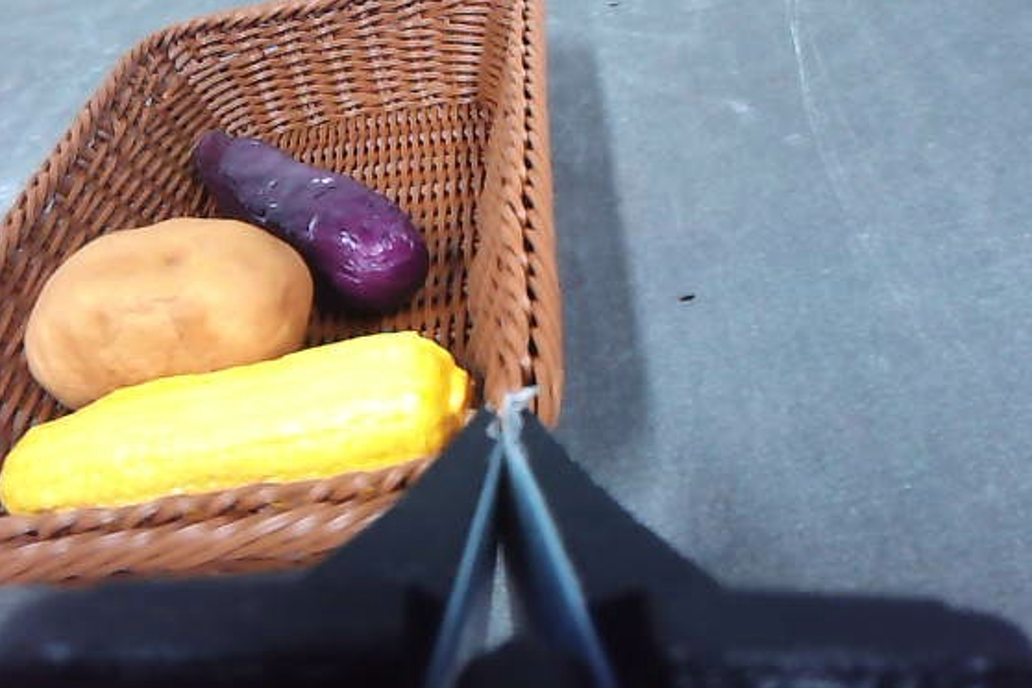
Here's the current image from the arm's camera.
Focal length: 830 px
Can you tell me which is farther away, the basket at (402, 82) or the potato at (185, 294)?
the basket
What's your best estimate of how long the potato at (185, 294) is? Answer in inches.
~3.3 in
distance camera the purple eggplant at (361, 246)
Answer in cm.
~27.0 cm
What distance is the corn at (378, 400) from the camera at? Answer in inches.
~8.4 in
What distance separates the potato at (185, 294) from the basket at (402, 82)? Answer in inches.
~7.6 in
